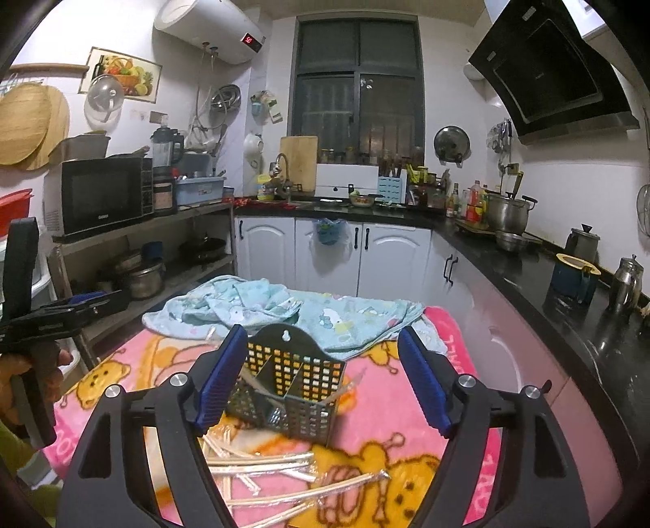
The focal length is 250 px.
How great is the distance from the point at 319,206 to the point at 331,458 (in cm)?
148.5

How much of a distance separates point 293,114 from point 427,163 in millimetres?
1218

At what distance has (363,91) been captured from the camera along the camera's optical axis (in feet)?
5.703

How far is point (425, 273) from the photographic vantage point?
4.623 ft

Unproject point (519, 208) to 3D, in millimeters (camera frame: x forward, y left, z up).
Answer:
(812, -857, 252)

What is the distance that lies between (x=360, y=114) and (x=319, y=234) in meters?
1.212

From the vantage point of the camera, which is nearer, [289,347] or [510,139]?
[289,347]

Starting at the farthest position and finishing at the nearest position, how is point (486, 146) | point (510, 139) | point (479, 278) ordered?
point (486, 146) → point (510, 139) → point (479, 278)

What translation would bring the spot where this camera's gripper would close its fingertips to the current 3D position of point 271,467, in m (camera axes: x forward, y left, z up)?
(0.116, 0.068, -0.227)

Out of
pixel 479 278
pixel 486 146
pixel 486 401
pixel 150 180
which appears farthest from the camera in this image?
pixel 486 146

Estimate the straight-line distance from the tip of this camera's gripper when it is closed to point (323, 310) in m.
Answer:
0.493

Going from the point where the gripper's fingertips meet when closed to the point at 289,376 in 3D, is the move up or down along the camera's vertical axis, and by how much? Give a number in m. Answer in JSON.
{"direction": "down", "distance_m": 0.131}

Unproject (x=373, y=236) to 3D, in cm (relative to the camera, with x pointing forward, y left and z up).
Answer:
(142.7, -29.9, 17.4)

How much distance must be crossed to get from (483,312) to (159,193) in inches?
53.51

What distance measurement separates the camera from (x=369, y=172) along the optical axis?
1.830 meters

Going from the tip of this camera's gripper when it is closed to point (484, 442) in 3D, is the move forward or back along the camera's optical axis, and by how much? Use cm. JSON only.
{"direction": "back", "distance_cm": 8.2}

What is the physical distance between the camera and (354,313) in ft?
2.041

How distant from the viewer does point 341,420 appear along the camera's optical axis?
1.128 ft

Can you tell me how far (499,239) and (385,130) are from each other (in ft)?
4.886

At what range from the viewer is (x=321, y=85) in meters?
1.830

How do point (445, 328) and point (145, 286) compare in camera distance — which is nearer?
point (445, 328)

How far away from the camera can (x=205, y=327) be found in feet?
1.834

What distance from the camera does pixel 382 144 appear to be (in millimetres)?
1831

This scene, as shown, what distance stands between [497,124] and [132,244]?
100.93 inches

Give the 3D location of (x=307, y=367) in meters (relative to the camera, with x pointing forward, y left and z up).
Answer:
(0.339, 0.021, -0.145)

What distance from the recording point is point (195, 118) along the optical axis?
139.7 cm

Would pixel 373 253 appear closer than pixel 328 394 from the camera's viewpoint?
No
